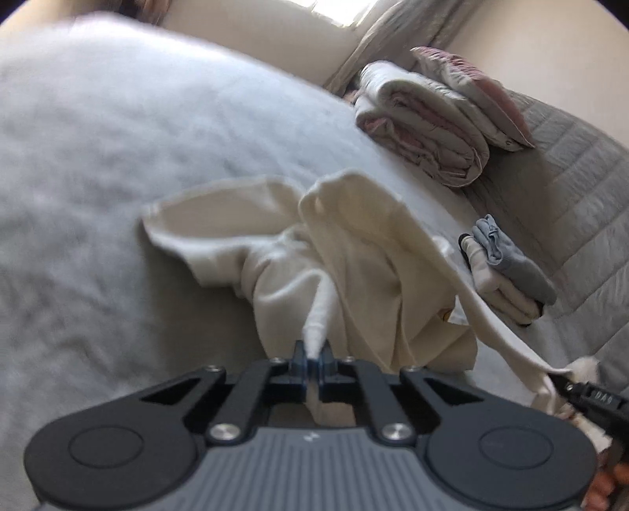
Measured from the camera, the farther of the surface at <124, 391> and the surface at <258, 170> is the surface at <258, 170>.
The surface at <470, 100> lies at roughly 79 centimeters from the camera.
Measured from the camera, the farther of the surface at <249, 75> and the surface at <337, 250> is the surface at <249, 75>.
The range from the camera to the surface at <443, 94> is 84 centimeters.
The distance from the camera to the surface at <274, 301> comes out to 16 centimeters.
The direct distance between the surface at <443, 94> and the surface at <337, 250> works out to 102 centimeters.
The segment joining the surface at <249, 75> and the surface at <274, 301> has a length of 91 centimeters.
